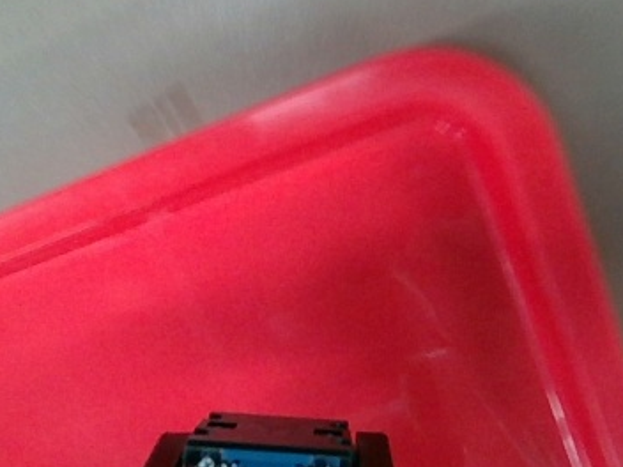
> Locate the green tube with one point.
not in frame
